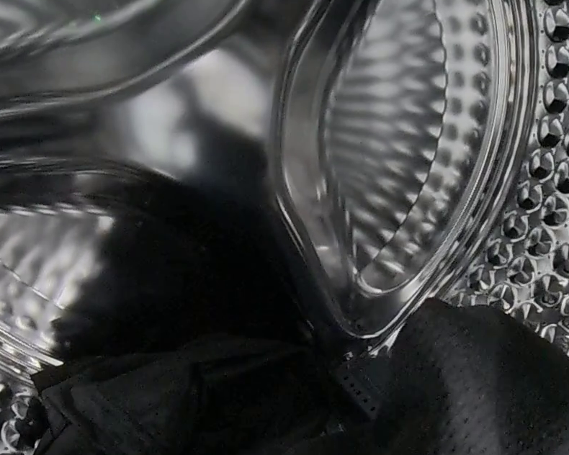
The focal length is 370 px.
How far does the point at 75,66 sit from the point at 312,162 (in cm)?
14.7

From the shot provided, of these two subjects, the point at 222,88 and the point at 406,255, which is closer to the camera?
the point at 222,88

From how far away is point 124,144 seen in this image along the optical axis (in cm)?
20.3

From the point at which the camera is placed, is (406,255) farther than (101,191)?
Yes

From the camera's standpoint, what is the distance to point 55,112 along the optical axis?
0.610 ft

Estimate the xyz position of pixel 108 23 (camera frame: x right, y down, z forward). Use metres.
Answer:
(-0.087, -0.107, 0.173)

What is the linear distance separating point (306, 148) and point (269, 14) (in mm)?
81

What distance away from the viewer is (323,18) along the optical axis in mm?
202

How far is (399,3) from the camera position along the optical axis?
8.55 inches

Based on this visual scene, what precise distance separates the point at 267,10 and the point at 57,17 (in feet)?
0.355

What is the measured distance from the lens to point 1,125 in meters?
0.184

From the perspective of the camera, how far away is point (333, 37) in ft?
0.687

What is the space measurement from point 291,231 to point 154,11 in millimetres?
159

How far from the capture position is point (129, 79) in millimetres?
184

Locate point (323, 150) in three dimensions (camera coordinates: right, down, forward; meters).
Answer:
(0.025, -0.050, 0.242)

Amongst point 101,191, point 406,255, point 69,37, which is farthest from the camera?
point 406,255

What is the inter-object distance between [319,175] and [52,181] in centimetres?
16.7

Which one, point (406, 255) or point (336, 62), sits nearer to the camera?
point (336, 62)

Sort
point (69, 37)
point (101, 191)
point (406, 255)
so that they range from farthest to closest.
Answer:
1. point (406, 255)
2. point (101, 191)
3. point (69, 37)

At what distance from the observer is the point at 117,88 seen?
185 mm

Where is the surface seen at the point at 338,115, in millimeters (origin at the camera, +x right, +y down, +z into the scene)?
(33, -71, 234)

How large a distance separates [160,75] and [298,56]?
7.5 centimetres

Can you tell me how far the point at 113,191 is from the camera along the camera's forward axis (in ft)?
0.712
